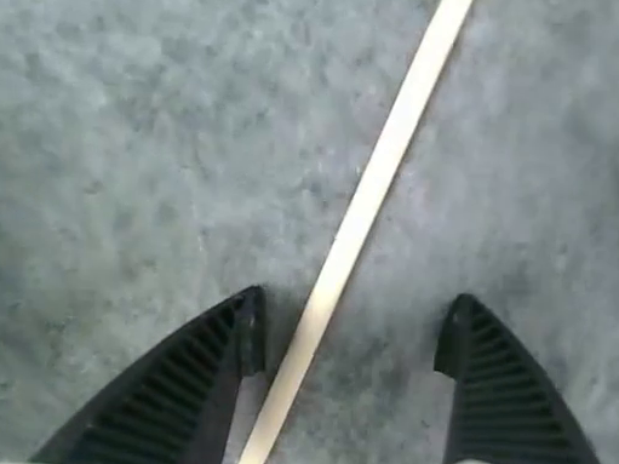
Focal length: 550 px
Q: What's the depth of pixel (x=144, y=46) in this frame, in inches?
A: Approximately 5.1 inches.
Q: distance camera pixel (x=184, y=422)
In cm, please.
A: 9.3 centimetres.
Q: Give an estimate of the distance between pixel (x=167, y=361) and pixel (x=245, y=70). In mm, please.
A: That's roughly 71 millimetres.
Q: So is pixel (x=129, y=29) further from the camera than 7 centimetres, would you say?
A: yes
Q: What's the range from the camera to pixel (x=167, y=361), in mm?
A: 102 millimetres, roughly.
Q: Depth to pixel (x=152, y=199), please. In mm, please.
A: The depth is 138 millimetres.
